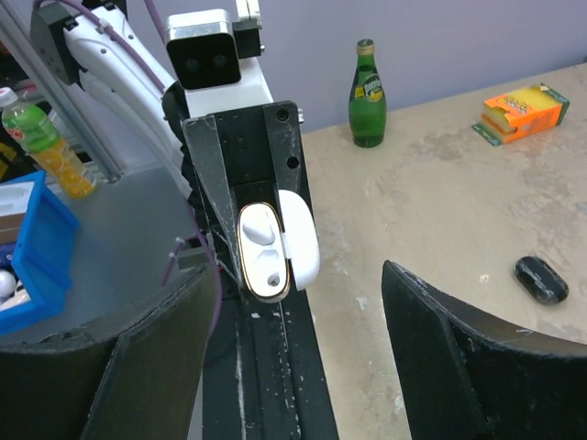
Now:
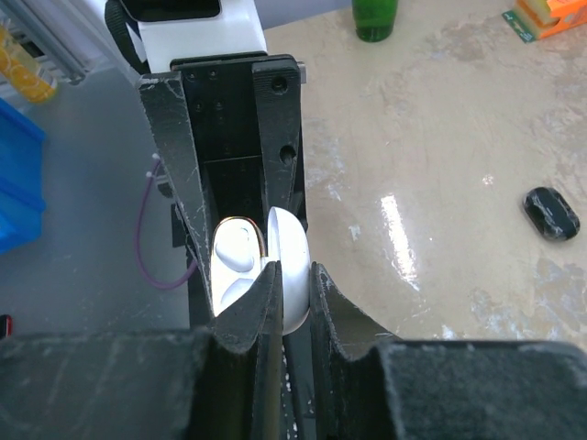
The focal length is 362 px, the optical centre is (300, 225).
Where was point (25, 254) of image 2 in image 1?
[44, 330]
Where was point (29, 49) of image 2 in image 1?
[81, 156]
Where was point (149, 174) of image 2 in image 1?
[171, 254]
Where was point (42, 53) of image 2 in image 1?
[90, 159]
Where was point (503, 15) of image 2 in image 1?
[473, 126]
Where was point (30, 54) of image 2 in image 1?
[80, 160]
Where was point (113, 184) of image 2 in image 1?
[137, 265]
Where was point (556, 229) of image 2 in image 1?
[547, 292]
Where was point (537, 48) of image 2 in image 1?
[503, 149]
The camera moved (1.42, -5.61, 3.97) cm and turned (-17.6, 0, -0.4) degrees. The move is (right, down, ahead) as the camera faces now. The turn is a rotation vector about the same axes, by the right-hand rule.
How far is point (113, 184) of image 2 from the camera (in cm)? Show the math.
Same point in image 1: (137, 265)
Lens distortion: small
Corrected for the turn = (137, 265) rotated by (17.6, 0, 0.4) degrees = (135, 152)
Shift in y = 152 - 184 = -32 px
Pixels from centre = 152 - 225 = -73 px
Depth = (focal length * move down - pixels from centre * move ahead) / shift = (362 * (-5.61) - (-73) * 3.97) / (-32) = (-2030.82 - (-289.81)) / (-32) = -1741.01 / (-32) = 54.4 cm
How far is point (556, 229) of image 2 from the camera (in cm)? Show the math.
Same point in image 1: (547, 292)
Lens distortion: small
Corrected for the turn = (547, 292) rotated by (17.6, 0, 0.4) degrees = (545, 182)
Shift in y = 182 - 229 = -47 px
Pixels from centre = 182 - 225 = -43 px
Depth = (focal length * move down - pixels from centre * move ahead) / shift = (362 * (-5.61) - (-43) * 3.97) / (-47) = (-2030.82 - (-170.71)) / (-47) = -1860.11 / (-47) = 39.6 cm
